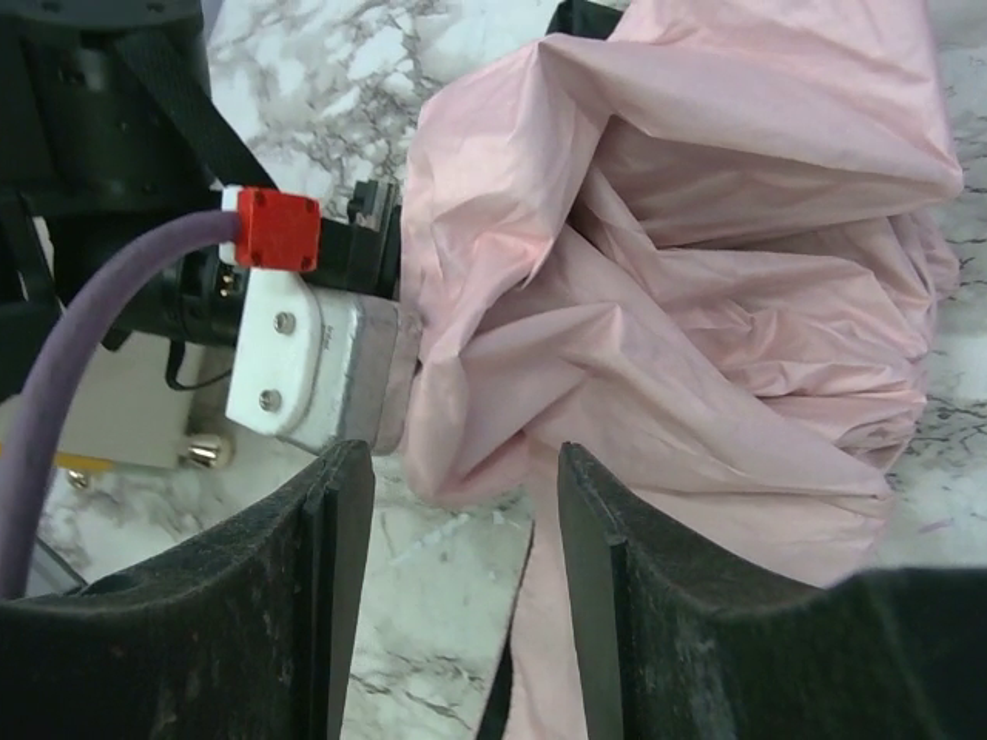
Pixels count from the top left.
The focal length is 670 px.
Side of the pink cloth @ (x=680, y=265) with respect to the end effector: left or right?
right
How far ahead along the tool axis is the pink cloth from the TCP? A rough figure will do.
approximately 77 mm
